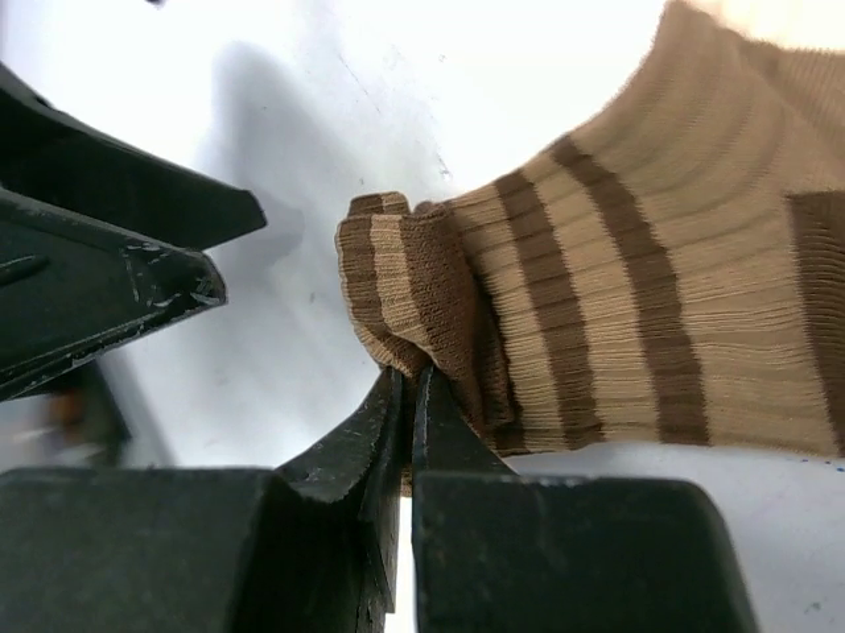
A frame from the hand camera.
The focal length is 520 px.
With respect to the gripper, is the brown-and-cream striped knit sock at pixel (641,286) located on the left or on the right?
right

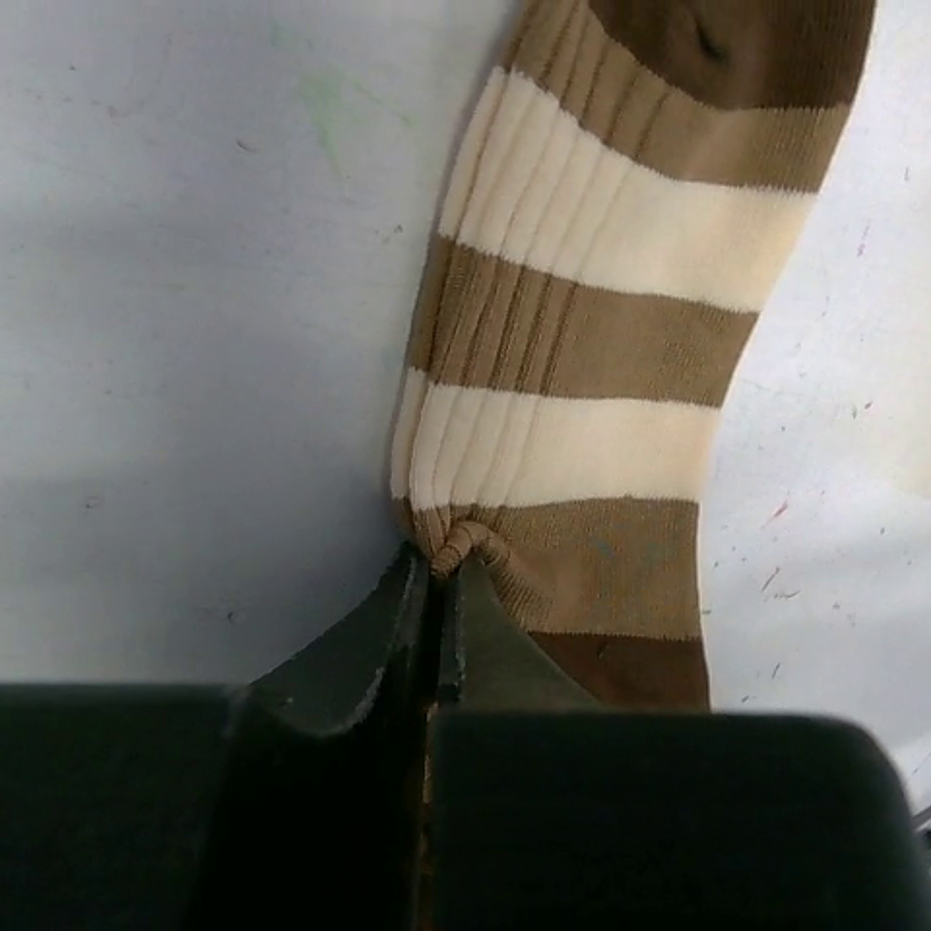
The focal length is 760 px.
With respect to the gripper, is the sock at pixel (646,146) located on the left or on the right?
right

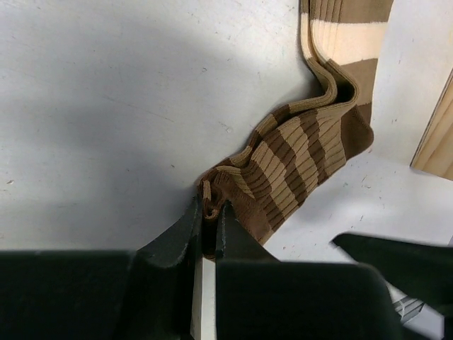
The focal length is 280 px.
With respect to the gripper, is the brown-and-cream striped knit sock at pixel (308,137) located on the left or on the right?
right

